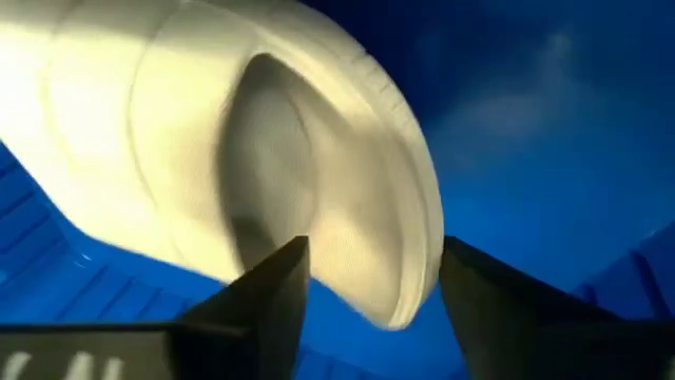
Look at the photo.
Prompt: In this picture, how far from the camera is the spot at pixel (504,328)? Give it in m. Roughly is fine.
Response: 0.07 m.

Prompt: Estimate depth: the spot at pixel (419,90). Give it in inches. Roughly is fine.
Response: 6 in.

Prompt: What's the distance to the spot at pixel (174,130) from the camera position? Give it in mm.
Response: 101 mm.

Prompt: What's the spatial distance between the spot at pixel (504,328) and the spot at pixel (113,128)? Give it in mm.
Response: 120 mm.

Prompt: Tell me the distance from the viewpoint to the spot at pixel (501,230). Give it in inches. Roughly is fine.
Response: 7 in.

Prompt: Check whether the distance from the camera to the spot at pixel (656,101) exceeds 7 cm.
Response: Yep.

